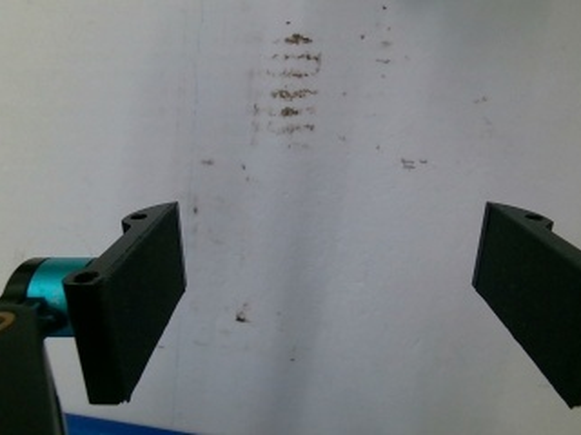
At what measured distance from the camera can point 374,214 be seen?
0.800 ft

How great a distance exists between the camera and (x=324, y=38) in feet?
0.789

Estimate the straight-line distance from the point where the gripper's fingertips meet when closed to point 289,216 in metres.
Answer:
0.135

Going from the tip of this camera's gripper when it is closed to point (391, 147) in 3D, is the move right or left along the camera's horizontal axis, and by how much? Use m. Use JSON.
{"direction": "right", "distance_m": 0.051}

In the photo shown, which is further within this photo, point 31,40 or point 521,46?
point 31,40

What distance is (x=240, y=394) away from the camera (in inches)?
10.11

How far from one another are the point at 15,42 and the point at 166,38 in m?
0.100

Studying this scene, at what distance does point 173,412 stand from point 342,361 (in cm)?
11.7

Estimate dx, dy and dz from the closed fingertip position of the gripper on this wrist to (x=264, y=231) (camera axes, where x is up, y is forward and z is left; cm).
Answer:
(-0.1, 13.6, 2.8)

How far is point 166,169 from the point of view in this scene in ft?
0.828

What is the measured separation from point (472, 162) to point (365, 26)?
0.346ft

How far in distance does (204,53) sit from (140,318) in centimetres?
20.7

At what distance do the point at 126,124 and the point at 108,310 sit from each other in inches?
8.30

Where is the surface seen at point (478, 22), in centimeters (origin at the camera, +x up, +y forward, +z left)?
(11.7, 23.4, -11.3)

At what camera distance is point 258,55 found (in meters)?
0.244

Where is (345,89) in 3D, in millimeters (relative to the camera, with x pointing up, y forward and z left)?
(78, 241, -34)

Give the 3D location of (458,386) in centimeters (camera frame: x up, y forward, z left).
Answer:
(-10.7, 24.6, -10.6)

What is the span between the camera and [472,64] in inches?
9.26

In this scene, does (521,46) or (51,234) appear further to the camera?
(51,234)

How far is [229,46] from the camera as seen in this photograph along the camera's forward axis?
24.5cm

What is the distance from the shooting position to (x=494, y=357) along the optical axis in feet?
0.800

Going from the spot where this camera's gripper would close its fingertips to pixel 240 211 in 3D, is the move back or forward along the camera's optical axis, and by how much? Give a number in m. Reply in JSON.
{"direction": "forward", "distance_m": 0.137}

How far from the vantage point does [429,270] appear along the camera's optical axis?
243mm

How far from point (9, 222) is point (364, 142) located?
23.7cm
